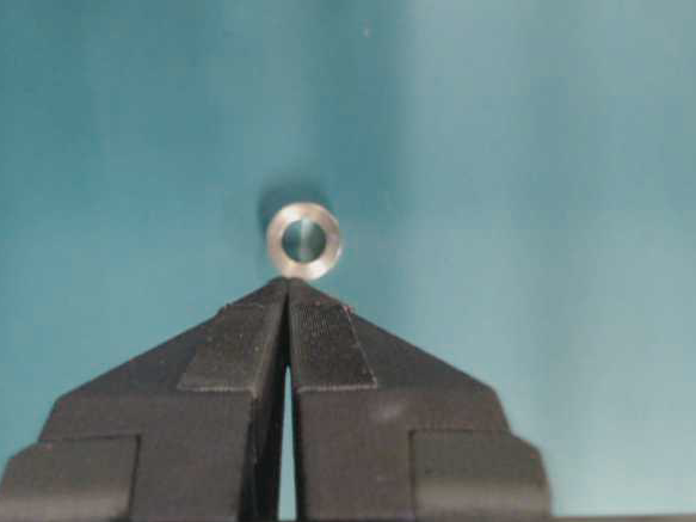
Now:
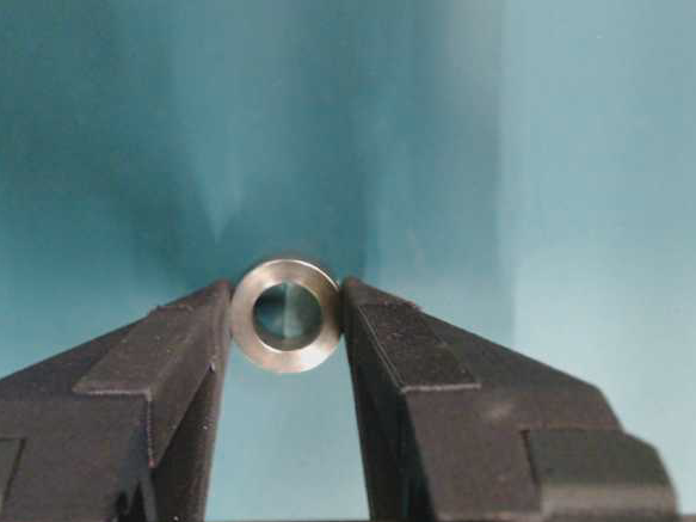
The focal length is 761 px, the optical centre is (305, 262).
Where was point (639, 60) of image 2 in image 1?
[530, 81]
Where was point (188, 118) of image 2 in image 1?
[241, 113]
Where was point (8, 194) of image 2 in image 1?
[124, 160]
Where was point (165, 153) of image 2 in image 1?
[226, 135]
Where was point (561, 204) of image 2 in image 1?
[482, 173]
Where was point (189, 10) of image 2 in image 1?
[244, 45]
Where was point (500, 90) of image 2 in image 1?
[442, 98]
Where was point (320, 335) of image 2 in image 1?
[324, 254]
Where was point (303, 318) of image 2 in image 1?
[313, 245]
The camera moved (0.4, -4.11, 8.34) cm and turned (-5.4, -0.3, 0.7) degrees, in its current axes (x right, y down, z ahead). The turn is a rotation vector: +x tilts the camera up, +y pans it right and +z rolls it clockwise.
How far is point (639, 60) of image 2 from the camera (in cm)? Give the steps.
Same point in image 1: (530, 81)
Lens distortion: small
With the camera's turn undone = (530, 81) rotated by (5.4, 0.3, -0.7) degrees = (538, 0)
Disparity in x = 538 - 639 = -101 px
Pixels from centre = 538 - 305 = 233 px
Depth = (focal length · move right - pixels from centre · move ahead) / disparity = (761 · 0.4 - 233 · 8.34) / (-101) = (304.4 - 1943.22) / (-101) = -1638.82 / (-101) = 16.2 cm
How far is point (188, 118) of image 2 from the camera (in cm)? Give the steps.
Same point in image 1: (241, 113)
Lens distortion: small
With the camera's turn undone = (241, 113) rotated by (5.4, 0.3, -0.7) degrees = (241, 38)
Disparity in y = 38 - 118 = -80 px
Pixels from centre = 38 - 262 = -224 px
Depth = (focal length · move down - pixels from centre · move ahead) / disparity = (761 · (-4.11) - (-224) · 8.34) / (-80) = (-3127.71 - (-1868.16)) / (-80) = -1259.55 / (-80) = 15.7 cm
